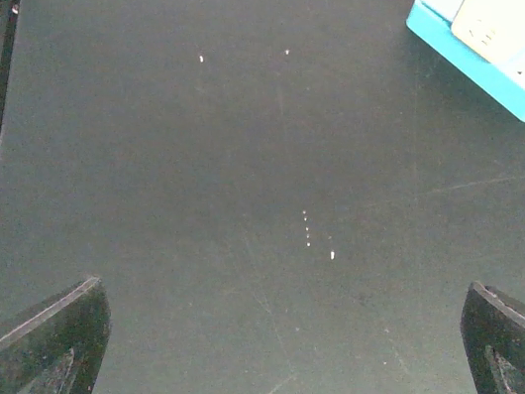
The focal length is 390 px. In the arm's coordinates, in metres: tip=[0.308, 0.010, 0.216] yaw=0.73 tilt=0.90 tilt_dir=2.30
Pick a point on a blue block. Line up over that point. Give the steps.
Blue block: at (472, 62)
Spot straight below the gripper: (287, 331)
Offset right in the picture ≈ 0.171 m
Offset up in the picture ≈ 0.232 m
Picture right, in the arm's axes = (cos(yaw), sin(yaw)) = (cos(0.73), sin(0.73)) = (0.745, 0.667)
Picture up, in the arm's axes = (-sin(yaw), cos(yaw)) = (-0.667, 0.745)
Move = offset right × picture right + offset up × picture up = 0.171 × (0.745, 0.667) + 0.232 × (-0.667, 0.745) = (-0.027, 0.287) m
New position = tip + move = (0.308, 0.010) + (-0.027, 0.287) = (0.281, 0.297) m
Length of the move = √((-0.027)² + 0.287²) = 0.288 m
Lined up to begin with (within 0.02 m)? 0.288 ≥ 0.02, so no
